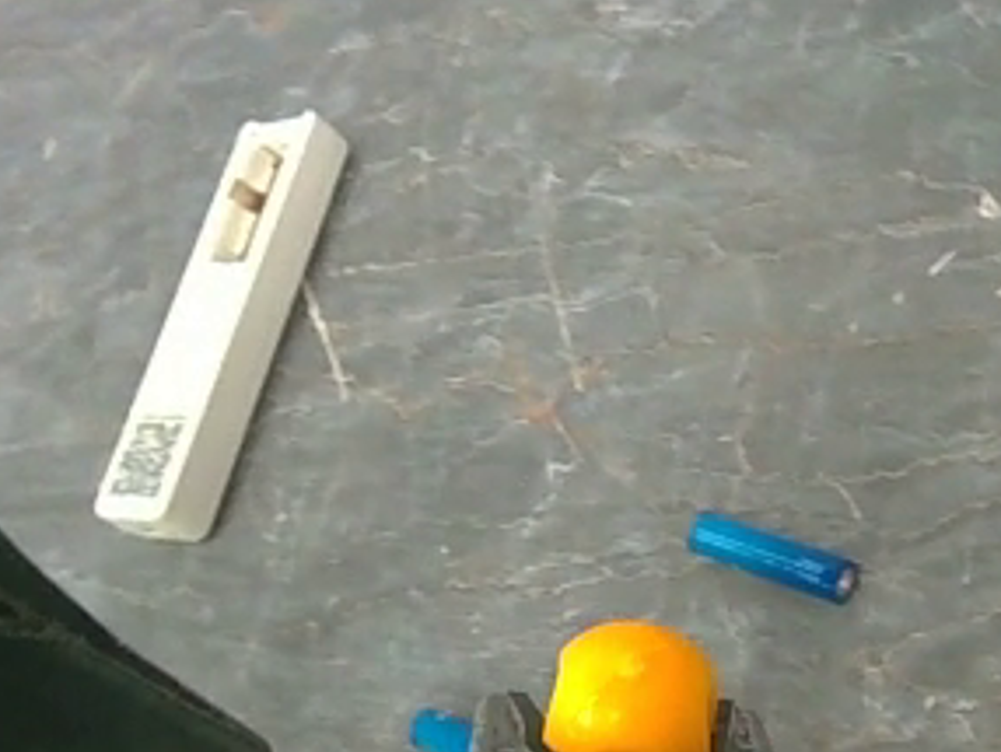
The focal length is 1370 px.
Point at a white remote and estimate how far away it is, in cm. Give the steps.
Pixel: (190, 414)
Opposite edges: (145, 537), (301, 117)
Span in the image = sqrt((301 - 145)^2 + (537 - 117)^2) = 448 px
True span ≈ 15.0 cm
Depth = focal length * true span / span in the image = 1370 * 15.0 / 448 = 45.9 cm
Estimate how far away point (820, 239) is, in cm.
35.0
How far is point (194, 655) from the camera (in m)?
0.411
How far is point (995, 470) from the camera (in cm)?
30.1
